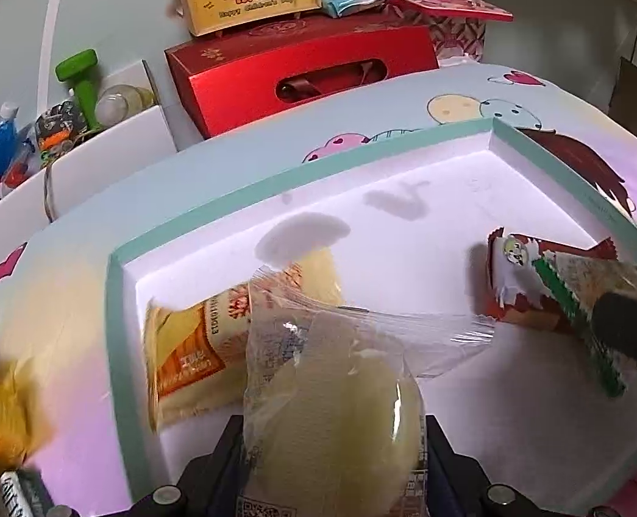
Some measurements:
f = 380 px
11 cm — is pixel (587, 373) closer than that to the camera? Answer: no
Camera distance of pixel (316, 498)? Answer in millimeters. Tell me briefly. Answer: Looking through the camera, pixel (316, 498) is about 89 mm away.
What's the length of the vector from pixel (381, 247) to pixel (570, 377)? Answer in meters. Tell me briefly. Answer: The distance separating pixel (381, 247) and pixel (570, 377) is roughly 0.125 m.
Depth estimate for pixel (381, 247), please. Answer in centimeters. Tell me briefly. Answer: The distance from the camera to pixel (381, 247) is 21.3 cm.
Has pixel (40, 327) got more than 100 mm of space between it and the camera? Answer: yes
